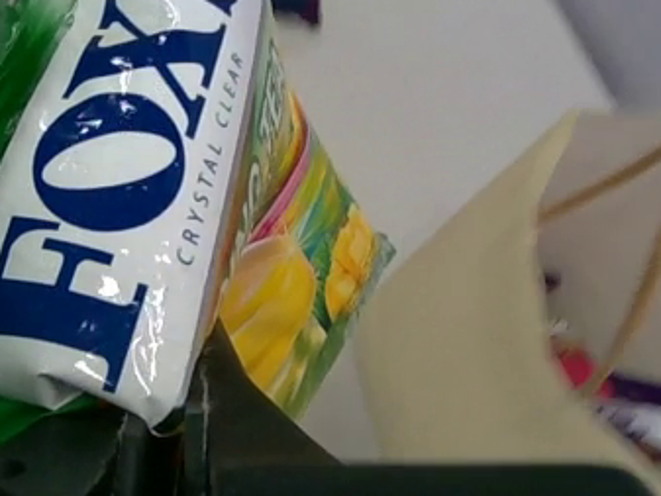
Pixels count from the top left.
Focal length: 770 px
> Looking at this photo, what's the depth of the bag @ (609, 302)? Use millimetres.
503 mm
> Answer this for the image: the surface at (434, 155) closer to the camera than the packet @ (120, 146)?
nope
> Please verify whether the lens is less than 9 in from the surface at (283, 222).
yep
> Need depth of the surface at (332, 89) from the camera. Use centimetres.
67.6 cm
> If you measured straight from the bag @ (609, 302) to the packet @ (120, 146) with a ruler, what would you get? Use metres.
0.450 m
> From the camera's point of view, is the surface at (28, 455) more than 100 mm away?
nope
